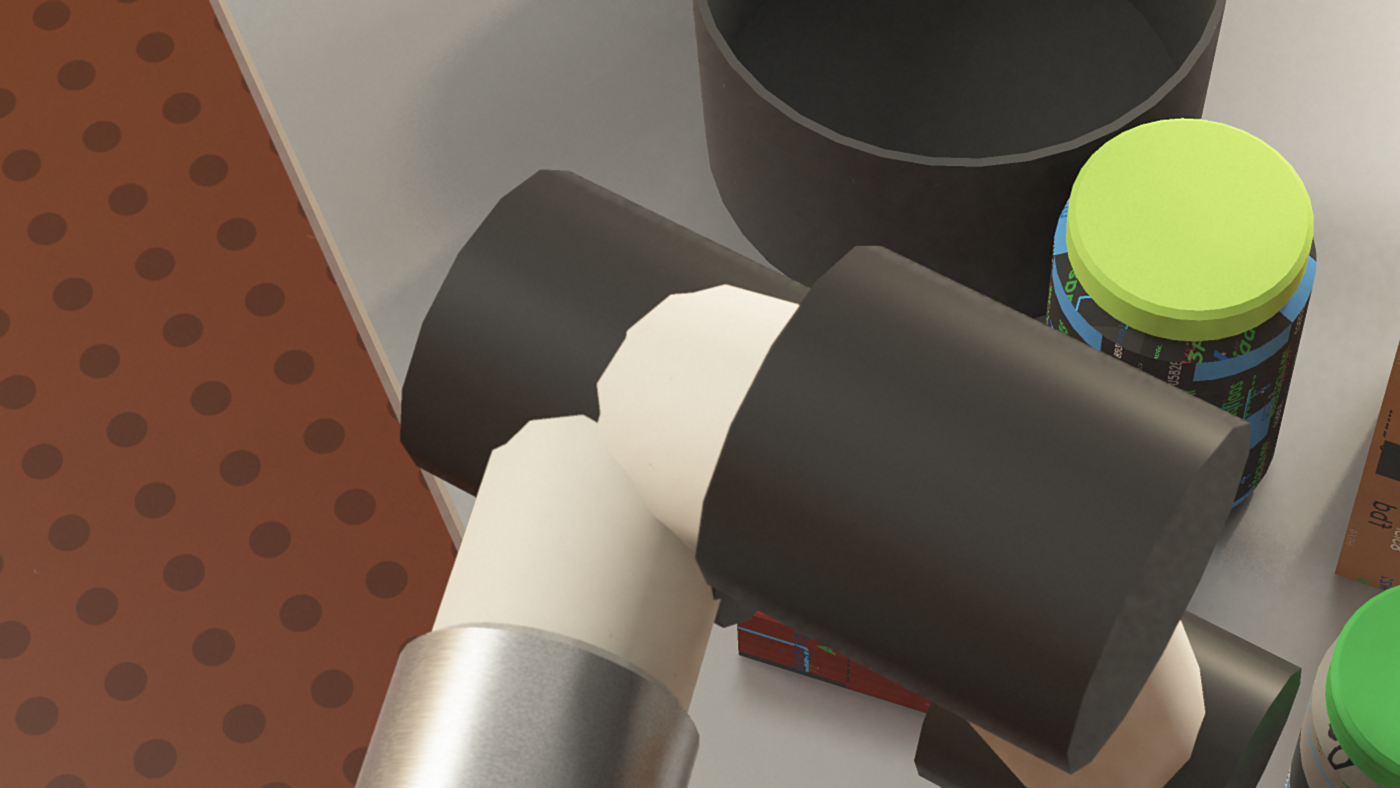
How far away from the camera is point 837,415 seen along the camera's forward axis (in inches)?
22.60

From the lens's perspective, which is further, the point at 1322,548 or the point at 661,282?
the point at 1322,548

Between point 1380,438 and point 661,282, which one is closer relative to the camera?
point 661,282

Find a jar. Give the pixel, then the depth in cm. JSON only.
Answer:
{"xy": [1191, 268], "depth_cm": 93.5}

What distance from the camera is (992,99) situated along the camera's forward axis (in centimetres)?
111.4

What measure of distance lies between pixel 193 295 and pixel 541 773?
1482mm

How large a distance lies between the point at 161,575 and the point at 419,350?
52.01 inches

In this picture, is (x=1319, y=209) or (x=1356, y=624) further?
(x=1319, y=209)

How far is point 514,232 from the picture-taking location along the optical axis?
0.669m

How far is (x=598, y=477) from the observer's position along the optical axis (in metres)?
0.649

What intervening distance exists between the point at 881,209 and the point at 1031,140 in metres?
0.107

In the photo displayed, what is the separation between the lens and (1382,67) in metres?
1.121

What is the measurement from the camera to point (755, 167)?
41.14 inches

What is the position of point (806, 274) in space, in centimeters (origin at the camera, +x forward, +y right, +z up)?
(107.3, 3.5, 3.9)

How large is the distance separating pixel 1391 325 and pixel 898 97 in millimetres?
182

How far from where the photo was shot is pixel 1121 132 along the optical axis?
0.997m

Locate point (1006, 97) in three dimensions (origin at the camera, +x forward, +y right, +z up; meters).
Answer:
(1.114, 0.103, 0.100)

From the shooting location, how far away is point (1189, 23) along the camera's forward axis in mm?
1091
